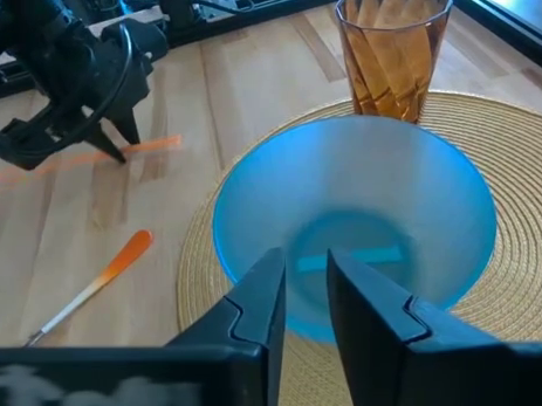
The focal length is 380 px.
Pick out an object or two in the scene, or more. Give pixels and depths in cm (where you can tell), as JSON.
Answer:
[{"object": "wooden tabletop", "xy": [244, 76], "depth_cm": 48.9}, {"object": "thin orange utensil", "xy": [124, 257], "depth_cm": 33.3}, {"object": "light blue bowl", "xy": [355, 224], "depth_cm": 31.0}, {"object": "amber ribbed glass", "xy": [392, 53]}]

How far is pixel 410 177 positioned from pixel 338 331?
21.8 cm

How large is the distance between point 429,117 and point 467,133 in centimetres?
4.1

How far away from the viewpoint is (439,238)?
264 mm

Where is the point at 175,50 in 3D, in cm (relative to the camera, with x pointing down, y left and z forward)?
(-23.0, 14.5, 57.6)

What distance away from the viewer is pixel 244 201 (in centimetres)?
27.9

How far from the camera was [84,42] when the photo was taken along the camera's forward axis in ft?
1.04

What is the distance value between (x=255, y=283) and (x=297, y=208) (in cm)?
23.2

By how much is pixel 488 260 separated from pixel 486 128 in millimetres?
198

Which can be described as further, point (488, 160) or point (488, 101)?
point (488, 101)

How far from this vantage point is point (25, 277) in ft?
1.12

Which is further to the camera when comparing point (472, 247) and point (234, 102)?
point (234, 102)

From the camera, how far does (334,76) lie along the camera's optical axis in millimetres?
451

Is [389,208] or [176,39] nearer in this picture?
[389,208]

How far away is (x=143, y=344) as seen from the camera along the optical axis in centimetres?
27.7

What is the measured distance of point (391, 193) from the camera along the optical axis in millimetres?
303

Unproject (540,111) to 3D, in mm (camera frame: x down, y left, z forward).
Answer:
(-86, -253, 349)

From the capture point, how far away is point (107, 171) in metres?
0.42
